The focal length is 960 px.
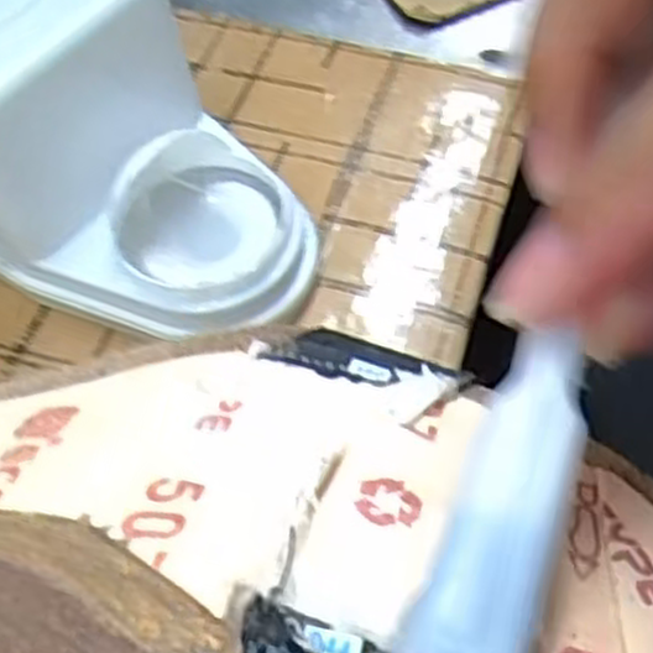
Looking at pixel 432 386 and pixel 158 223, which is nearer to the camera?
pixel 432 386

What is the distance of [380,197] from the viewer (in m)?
0.414

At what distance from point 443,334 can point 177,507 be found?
249mm

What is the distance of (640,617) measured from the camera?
0.129 metres

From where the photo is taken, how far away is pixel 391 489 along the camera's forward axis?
0.142 meters

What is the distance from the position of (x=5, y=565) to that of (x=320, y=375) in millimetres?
57

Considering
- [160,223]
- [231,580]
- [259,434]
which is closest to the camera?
[231,580]

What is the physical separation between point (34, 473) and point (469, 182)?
0.295m

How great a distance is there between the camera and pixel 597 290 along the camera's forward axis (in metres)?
0.120

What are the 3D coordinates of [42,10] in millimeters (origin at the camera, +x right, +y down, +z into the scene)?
(-95, -108, 339)

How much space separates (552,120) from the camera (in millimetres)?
139

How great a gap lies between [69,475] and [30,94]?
20.3 centimetres

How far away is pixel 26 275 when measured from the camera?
38.3 cm

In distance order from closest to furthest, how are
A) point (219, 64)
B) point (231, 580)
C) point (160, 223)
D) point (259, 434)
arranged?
point (231, 580) → point (259, 434) → point (160, 223) → point (219, 64)

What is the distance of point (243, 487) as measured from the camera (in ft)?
0.463

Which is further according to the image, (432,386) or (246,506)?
(432,386)

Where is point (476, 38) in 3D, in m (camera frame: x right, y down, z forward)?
(0.077, -0.146, 0.473)

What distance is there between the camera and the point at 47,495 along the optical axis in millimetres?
149

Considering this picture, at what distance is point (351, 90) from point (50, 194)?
0.159m

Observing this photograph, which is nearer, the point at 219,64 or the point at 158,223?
the point at 158,223

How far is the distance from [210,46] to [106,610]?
39.3cm

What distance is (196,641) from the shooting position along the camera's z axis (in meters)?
0.117

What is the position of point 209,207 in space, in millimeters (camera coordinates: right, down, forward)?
(-45, -48, 388)
